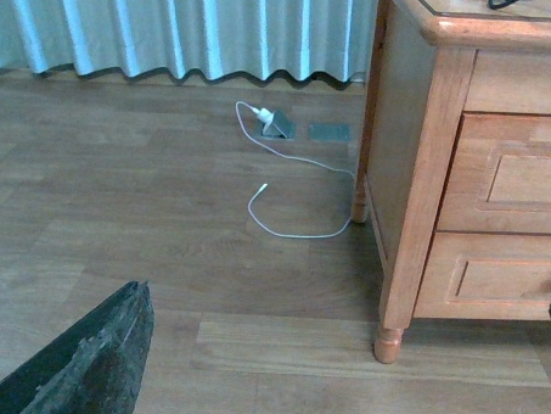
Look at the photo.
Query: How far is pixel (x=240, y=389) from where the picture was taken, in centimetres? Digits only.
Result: 69.7
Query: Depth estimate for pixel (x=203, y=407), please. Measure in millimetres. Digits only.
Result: 674
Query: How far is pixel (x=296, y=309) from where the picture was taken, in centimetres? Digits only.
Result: 82.7
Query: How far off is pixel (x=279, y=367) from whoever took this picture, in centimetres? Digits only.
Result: 72.9
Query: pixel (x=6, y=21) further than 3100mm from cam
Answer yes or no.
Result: No.
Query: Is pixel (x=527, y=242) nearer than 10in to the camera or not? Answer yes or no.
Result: No.
